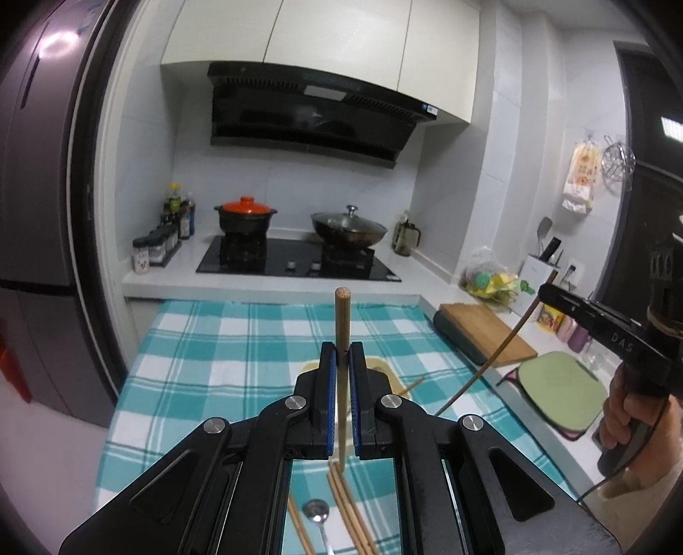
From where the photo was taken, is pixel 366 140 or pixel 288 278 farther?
pixel 366 140

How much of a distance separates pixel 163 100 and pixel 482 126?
127.0 cm

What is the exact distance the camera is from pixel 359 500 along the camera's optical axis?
301 millimetres

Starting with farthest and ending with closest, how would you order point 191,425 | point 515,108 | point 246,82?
point 515,108, point 246,82, point 191,425

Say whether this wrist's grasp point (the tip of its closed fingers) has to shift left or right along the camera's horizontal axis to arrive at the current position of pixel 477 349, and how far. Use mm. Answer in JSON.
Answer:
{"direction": "right", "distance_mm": 375}

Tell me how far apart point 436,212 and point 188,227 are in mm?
1145

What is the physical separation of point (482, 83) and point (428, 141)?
47.0 cm

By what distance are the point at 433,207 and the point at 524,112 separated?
682 millimetres

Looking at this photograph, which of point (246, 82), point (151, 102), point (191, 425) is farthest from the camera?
point (246, 82)

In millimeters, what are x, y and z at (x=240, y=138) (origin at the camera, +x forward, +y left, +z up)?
(939, 415, 609)

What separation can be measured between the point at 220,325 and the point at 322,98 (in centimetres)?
90.6

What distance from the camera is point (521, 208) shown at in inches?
34.98

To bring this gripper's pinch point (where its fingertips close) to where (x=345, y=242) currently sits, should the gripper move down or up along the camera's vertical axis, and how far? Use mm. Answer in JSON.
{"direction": "up", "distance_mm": 188}

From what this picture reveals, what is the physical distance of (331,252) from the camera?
3.506ft

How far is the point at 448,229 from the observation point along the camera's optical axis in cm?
109.5

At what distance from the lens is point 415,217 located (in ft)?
4.399

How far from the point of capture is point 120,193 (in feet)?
1.771

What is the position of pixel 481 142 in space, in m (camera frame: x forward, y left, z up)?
(0.852, -0.580, 0.571)

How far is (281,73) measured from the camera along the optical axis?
661 millimetres

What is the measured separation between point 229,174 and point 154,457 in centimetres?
114.4

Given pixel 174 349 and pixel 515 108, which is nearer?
pixel 174 349

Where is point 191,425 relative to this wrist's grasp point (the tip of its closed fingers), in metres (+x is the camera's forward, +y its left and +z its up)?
(0.231, 0.259, -0.216)

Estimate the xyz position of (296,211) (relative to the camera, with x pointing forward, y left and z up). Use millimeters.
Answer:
(1254, 211, 353)

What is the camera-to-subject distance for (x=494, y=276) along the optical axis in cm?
88.5

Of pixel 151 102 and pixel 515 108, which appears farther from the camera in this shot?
pixel 515 108

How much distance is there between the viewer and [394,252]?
53.89 inches

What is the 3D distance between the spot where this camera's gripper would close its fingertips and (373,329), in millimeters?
658
